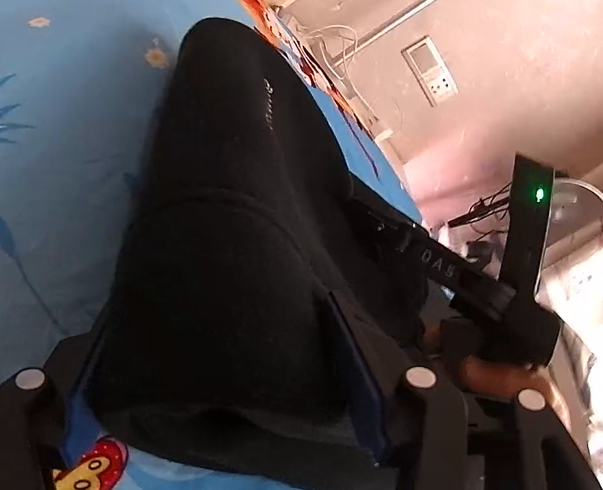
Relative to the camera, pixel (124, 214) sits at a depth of 0.137 m.
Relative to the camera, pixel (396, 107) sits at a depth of 1.000 m.
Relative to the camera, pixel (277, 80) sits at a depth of 0.211 m.
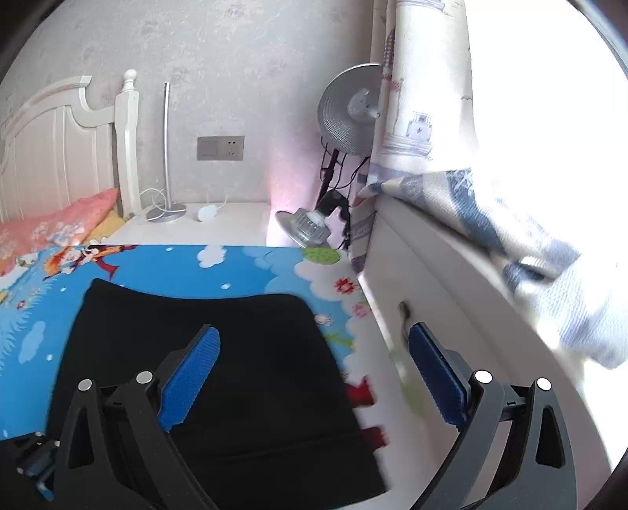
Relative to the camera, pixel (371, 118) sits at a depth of 0.578 m.
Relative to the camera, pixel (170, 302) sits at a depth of 0.240 m.
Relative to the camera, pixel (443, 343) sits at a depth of 0.206 m.
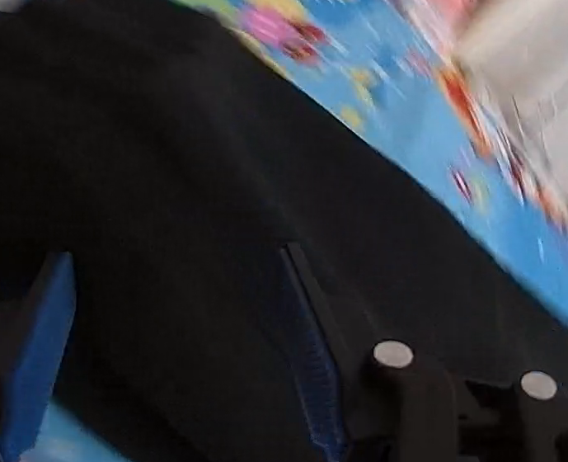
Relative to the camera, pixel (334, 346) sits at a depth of 0.088 m.
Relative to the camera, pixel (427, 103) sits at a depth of 0.488 m.
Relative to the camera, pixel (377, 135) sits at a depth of 0.372 m.
